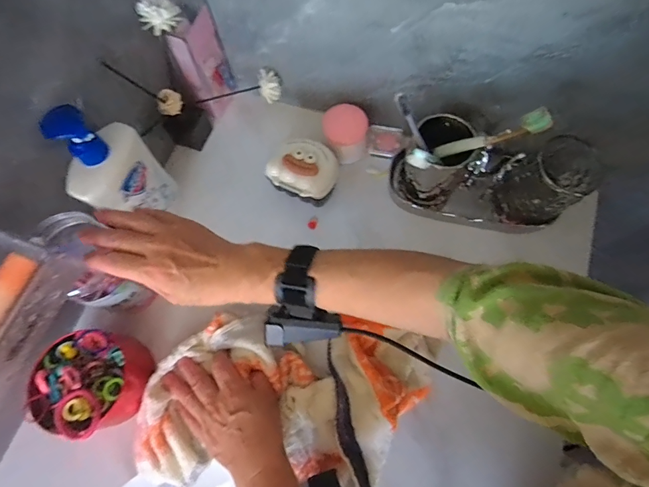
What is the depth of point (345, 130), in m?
0.486
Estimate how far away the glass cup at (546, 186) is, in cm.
45.7
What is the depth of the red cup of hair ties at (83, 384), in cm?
41.7
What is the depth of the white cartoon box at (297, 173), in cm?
49.3
